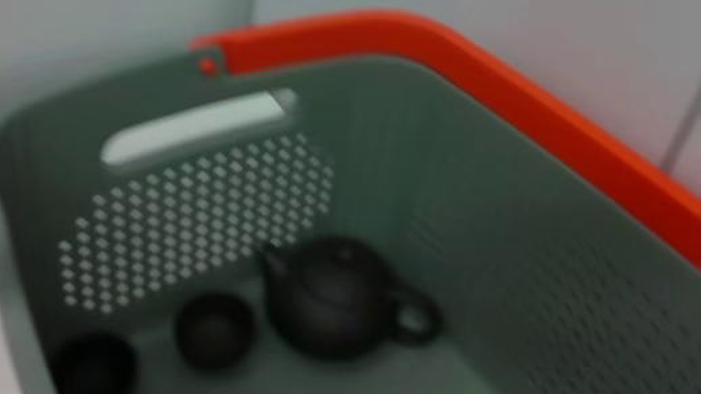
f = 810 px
Q1. Tell me: right or left, which way does the orange strip have to move to be centred across the width of the photo?
A1. left

Q2. For moving the teapot to the orange strip, state the direction in the image: up or down.
A2. up

Q3. The grey-green storage bin @ [553, 245] is where the teapot has to end up. Which way does it move, left or right?
A3. right

